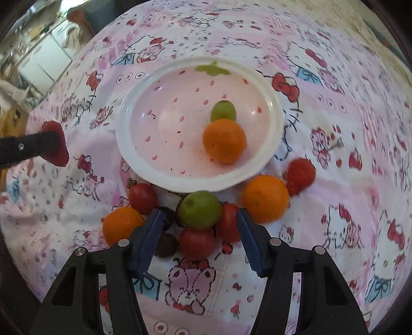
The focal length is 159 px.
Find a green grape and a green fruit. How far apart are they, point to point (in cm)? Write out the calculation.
Green grape: pixel (223, 110), depth ~ 15.8 cm
Green fruit: pixel (200, 212), depth ~ 11.7 cm
Difference in the image plane ~ 9.9 cm
Depth difference = 15.8 - 11.7 = 4.1 cm
Straight-line distance = sqrt(difference in the image plane**2 + depth difference**2) = sqrt(9.9**2 + 4.1**2) = 10.7 cm
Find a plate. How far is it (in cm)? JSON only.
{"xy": [134, 160], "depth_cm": 15.6}
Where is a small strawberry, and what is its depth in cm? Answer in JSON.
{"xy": [300, 174], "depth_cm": 12.6}
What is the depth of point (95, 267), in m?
0.055
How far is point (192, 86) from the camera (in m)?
0.205
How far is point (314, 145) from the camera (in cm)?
15.4
